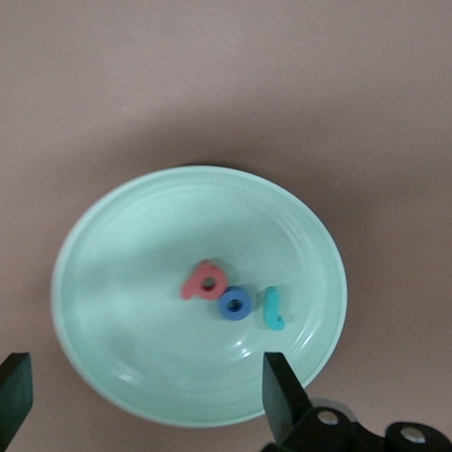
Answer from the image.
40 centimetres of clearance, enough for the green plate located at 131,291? Yes
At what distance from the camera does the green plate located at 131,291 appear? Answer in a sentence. In camera coordinates, the green plate located at 131,291 has a depth of 28 centimetres.
